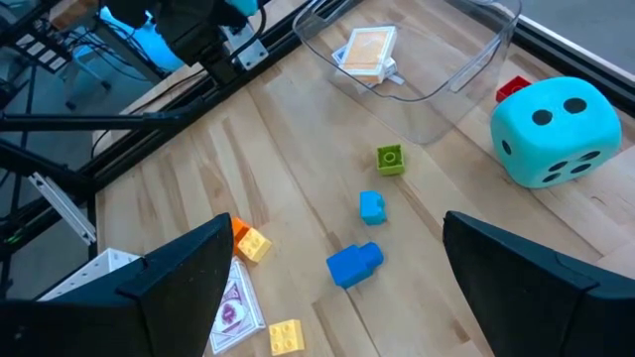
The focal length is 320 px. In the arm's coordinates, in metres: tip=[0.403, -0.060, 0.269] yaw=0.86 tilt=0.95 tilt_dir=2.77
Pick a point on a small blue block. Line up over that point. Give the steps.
Small blue block: pixel (371, 199)
Spot straight below the gripper: (441, 316)
Offset right in the image ≈ -0.052 m
Offset up in the image ≈ 0.124 m
Image right, in the arm's axes = (cos(yaw), sin(yaw)) = (cos(0.86), sin(0.86)) = (0.652, 0.758)
Image up, in the arm's axes = (-sin(yaw), cos(yaw)) = (-0.758, 0.652)
Move = offset right × image right + offset up × image up = -0.052 × (0.652, 0.758) + 0.124 × (-0.758, 0.652) = (-0.128, 0.041) m
Goal = tip + move = (0.403, -0.060) + (-0.128, 0.041) = (0.275, -0.019) m
Length of the move = √((-0.128)² + 0.041²) = 0.134 m
Lined up before moving (within 0.02 m)? 0.134 ≥ 0.02, so no
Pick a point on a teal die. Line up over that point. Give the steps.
Teal die: pixel (557, 129)
Spot straight below the gripper: (441, 316)
Offset right in the image ≈ 0.132 m
Offset up in the image ≈ 0.139 m
Image right, in the arm's axes = (cos(yaw), sin(yaw)) = (cos(0.86), sin(0.86)) = (0.652, 0.758)
Image up, in the arm's axes = (-sin(yaw), cos(yaw)) = (-0.758, 0.652)
Move = offset right × image right + offset up × image up = 0.132 × (0.652, 0.758) + 0.139 × (-0.758, 0.652) = (-0.019, 0.191) m
Goal = tip + move = (0.403, -0.060) + (-0.019, 0.191) = (0.384, 0.131) m
Length of the move = √((-0.019)² + 0.191²) = 0.192 m
Lined up before moving (within 0.02 m)? 0.192 ≥ 0.02, so no
